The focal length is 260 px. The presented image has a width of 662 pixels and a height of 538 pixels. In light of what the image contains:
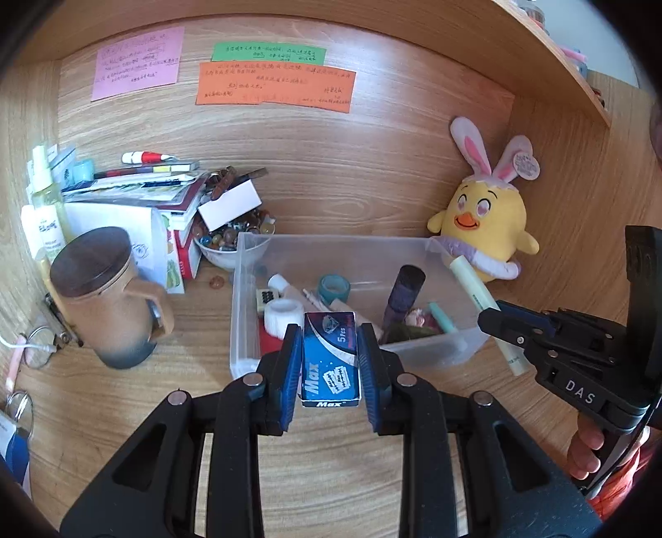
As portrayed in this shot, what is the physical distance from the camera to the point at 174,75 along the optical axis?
209mm

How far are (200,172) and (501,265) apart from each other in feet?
1.345

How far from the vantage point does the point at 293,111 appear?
0.291 metres

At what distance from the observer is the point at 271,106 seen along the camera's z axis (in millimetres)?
280

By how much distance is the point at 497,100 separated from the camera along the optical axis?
0.314 m

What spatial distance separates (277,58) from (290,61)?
0.017 metres

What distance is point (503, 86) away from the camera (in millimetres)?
286

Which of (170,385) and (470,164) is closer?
(170,385)

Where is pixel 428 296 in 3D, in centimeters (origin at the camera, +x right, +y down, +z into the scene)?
(14.0, 4.2, 34.5)

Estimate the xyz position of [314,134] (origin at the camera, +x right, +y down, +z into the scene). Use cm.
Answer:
(-2.3, -18.5, 31.9)

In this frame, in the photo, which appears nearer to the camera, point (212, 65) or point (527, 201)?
point (212, 65)

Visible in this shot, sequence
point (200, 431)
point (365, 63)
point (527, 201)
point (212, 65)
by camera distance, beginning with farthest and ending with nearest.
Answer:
point (527, 201), point (365, 63), point (212, 65), point (200, 431)

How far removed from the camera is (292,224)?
393 millimetres

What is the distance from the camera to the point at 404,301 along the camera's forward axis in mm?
233

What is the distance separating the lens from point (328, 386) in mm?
101

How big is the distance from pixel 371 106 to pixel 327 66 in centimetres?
8.8

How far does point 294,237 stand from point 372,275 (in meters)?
0.125
